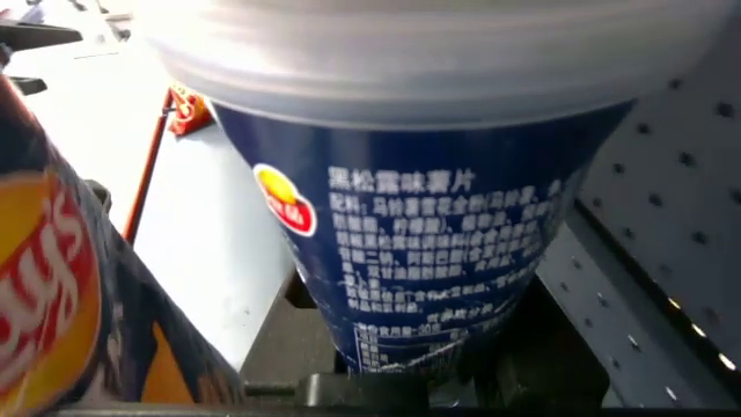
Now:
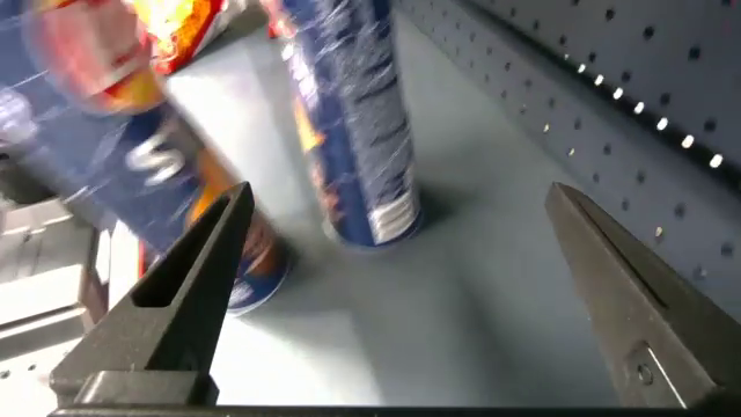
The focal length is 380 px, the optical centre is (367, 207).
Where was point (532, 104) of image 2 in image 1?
[571, 296]
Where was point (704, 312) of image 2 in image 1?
on the gripper
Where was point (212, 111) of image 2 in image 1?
[214, 196]
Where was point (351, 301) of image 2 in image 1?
out of view
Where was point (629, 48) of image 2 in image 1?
[714, 311]
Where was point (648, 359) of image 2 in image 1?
on the gripper
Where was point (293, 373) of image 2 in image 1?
out of view
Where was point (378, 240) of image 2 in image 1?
out of view
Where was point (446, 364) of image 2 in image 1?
out of view
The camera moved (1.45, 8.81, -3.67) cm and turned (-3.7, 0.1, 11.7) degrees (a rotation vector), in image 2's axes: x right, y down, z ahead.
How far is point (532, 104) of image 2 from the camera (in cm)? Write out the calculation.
Same point in image 1: (571, 296)
Lens distortion: small
With the camera's turn undone = (571, 296) rotated by (3.7, -0.1, -11.7) degrees = (579, 228)
Shift in y = 228 - 104 = 124 px
Pixels from centre = 228 - 207 = 21 px
Depth = (focal length · move down - pixels from centre · move ahead) / shift = (380 · 8.81 - 21 · (-3.67)) / 124 = (3347.8 - (-77.07)) / 124 = 3424.87 / 124 = 27.6 cm
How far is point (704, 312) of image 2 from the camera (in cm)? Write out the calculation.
Same point in image 1: it moves with the camera, so can't triangulate
Estimated depth ≈ 7.3 cm
